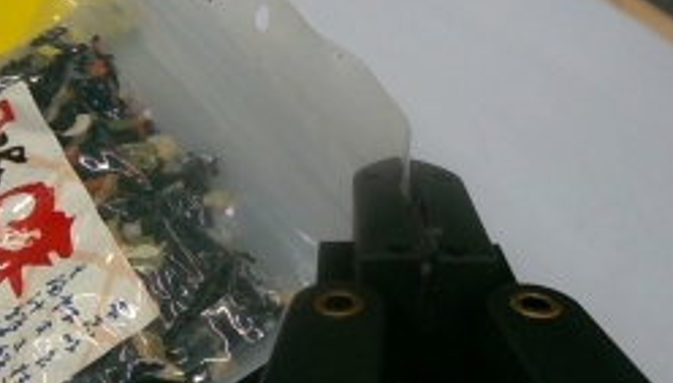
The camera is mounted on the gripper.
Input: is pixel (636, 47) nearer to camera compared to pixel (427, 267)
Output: No.
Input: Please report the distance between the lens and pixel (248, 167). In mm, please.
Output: 255
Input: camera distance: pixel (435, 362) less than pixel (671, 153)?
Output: Yes.
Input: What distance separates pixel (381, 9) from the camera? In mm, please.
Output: 296
